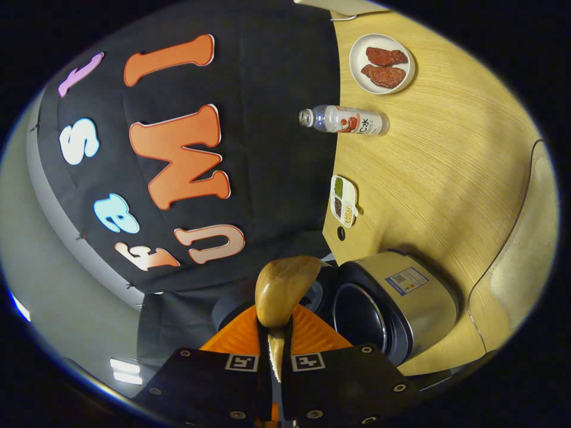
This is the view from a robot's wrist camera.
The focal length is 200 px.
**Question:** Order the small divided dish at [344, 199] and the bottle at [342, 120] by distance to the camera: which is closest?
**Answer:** The bottle

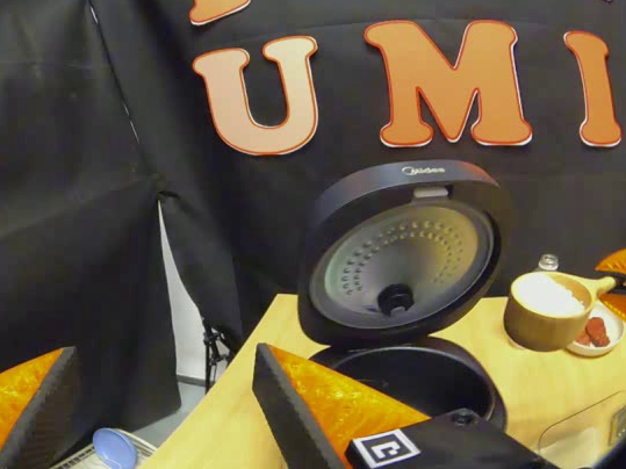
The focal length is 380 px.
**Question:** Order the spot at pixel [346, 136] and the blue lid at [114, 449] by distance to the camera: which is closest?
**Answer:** The spot at pixel [346, 136]

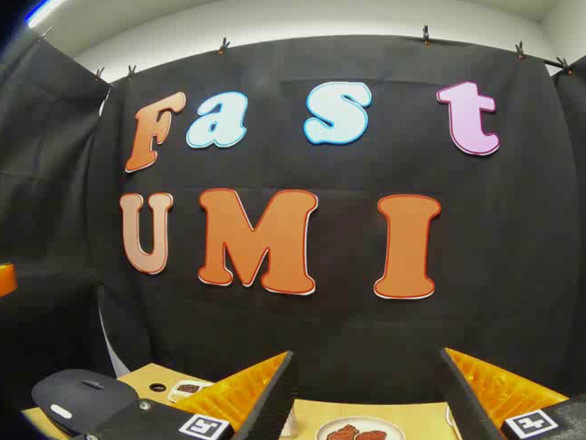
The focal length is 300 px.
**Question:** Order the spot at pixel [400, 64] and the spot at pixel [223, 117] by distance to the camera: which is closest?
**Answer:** The spot at pixel [400, 64]

